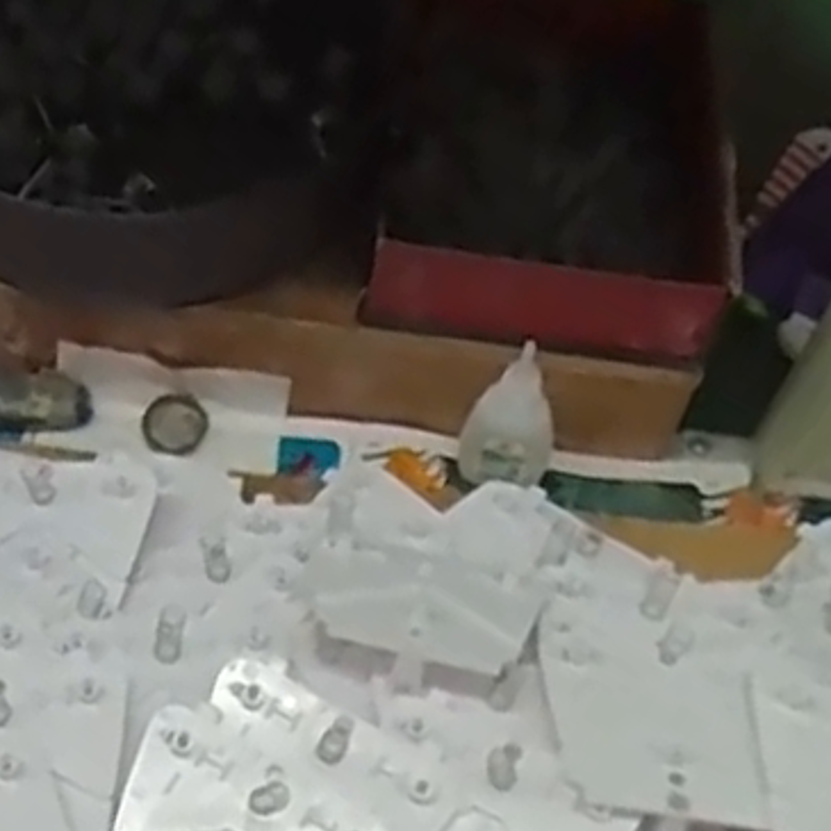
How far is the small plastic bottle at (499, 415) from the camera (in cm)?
54.4
